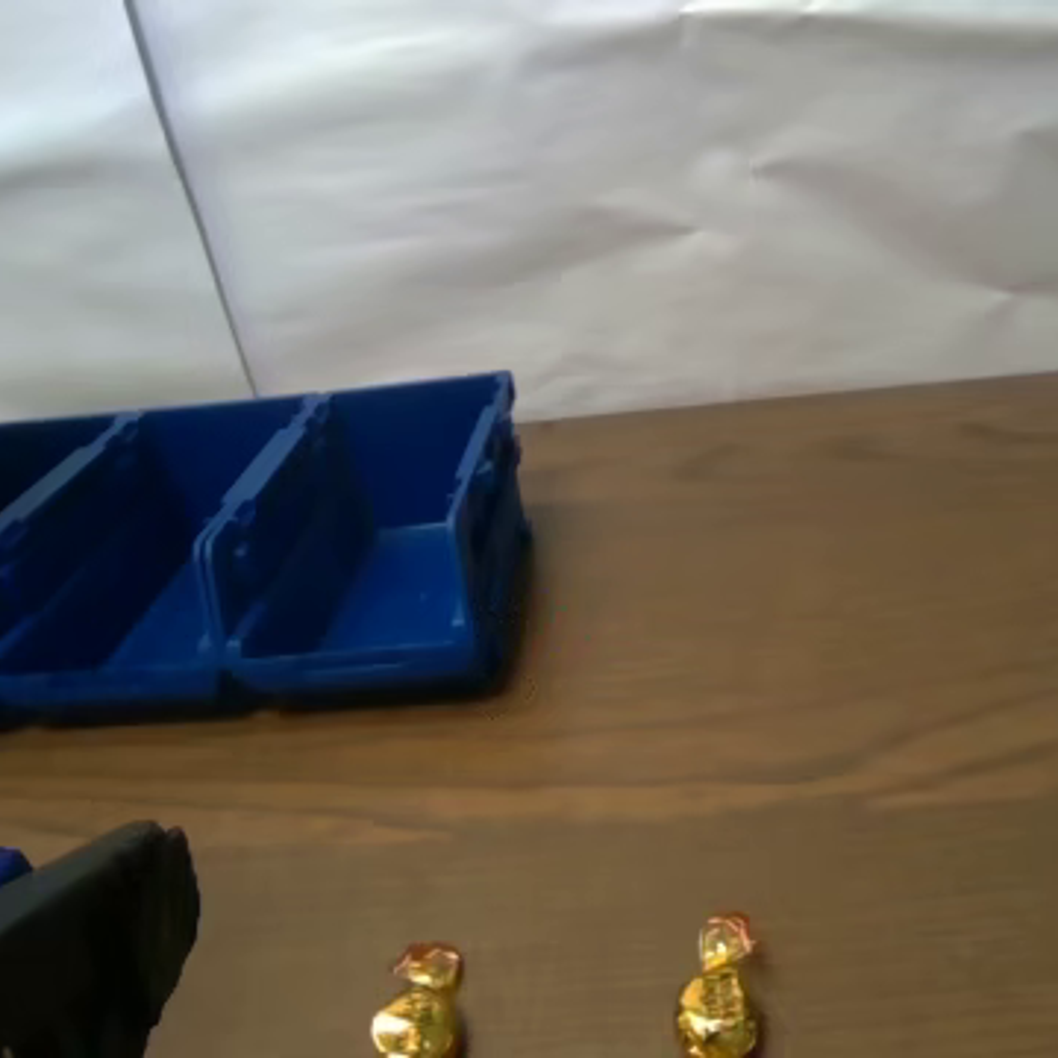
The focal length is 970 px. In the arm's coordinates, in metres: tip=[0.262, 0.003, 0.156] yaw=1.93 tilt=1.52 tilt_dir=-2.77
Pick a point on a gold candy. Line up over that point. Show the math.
Gold candy: pixel (718, 1018)
Spot straight below the gripper: below the image
Offset right in the image: about -0.004 m
Offset up in the image: about 0.081 m
Image right, in the arm's axes = (cos(yaw), sin(yaw)) = (cos(1.93), sin(1.93)) = (-0.352, 0.936)
Image up, in the arm's axes = (-sin(yaw), cos(yaw)) = (-0.936, -0.352)
Move = offset right * image right + offset up * image up = -0.004 * (-0.352, 0.936) + 0.081 * (-0.936, -0.352) = (-0.074, -0.032) m
Goal = tip + move = (0.262, 0.003) + (-0.074, -0.032) = (0.188, -0.029) m
Length of the move = sqrt((-0.074)^2 + (-0.032)^2) = 0.081 m
Lined up already (within 0.02 m)? 0.081 >= 0.02, so no
